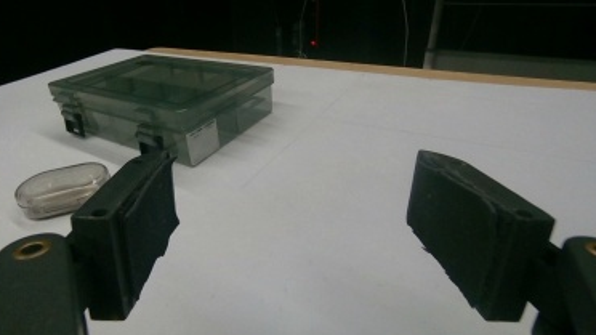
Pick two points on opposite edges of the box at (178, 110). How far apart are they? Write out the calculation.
Actual size ≈ 21.3 cm
Edge pixels: (53, 97), (262, 120)
Size in pixels = √((262 - 53)² + (120 - 97)²) = 210 px
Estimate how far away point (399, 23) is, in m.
1.526
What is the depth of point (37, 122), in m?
0.399
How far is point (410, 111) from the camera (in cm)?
34.6
